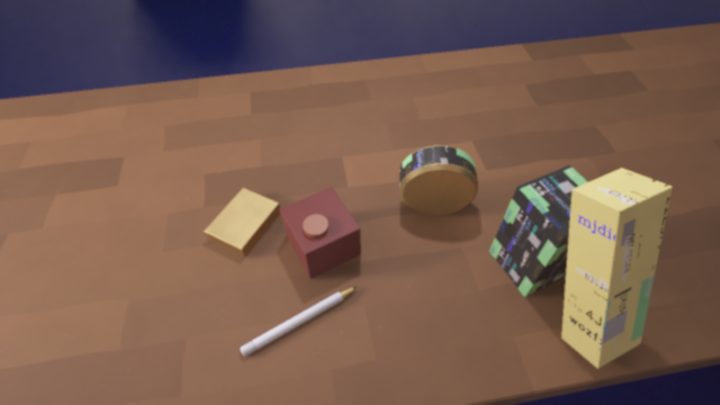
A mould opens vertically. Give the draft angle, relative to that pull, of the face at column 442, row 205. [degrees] 0 degrees
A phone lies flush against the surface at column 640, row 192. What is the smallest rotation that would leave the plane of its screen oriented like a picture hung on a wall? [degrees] 67 degrees
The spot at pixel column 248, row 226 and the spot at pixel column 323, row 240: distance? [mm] 101 mm
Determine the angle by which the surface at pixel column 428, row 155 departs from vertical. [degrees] 69 degrees
